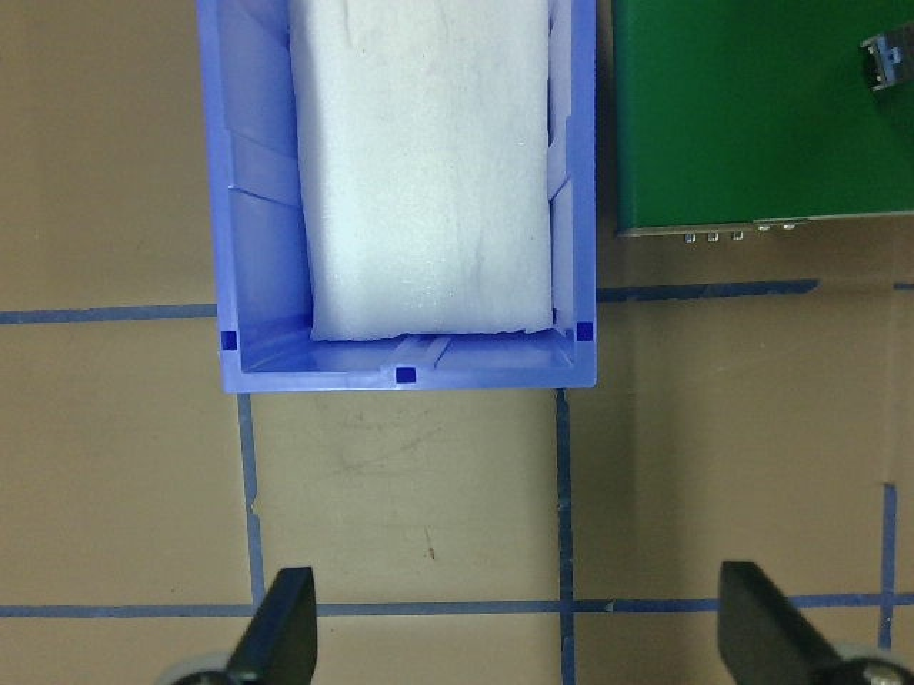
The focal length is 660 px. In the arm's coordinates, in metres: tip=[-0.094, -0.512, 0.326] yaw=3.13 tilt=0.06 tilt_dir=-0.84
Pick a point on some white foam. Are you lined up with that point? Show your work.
White foam: at (420, 93)
Going straight down, the gripper lands at: (499, 391)
Gap right in the picture ≈ -0.049 m
Gap up in the picture ≈ 0.204 m
Picture right, in the arm's axes = (cos(yaw), sin(yaw)) = (cos(3.13), sin(3.13)) = (-1.000, 0.012)
Picture up, in the arm's axes = (-sin(yaw), cos(yaw)) = (-0.012, -1.000)
Move = gap right * picture right + gap up * picture up = -0.049 * (-1.000, 0.012) + 0.204 * (-0.012, -1.000) = (0.047, -0.205) m
New position = tip + move = (-0.094, -0.512) + (0.047, -0.205) = (-0.047, -0.717) m
Length of the move = sqrt(0.047^2 + (-0.205)^2) = 0.210 m
Lined up (within 0.02 m)? 0.210 >= 0.02, so no
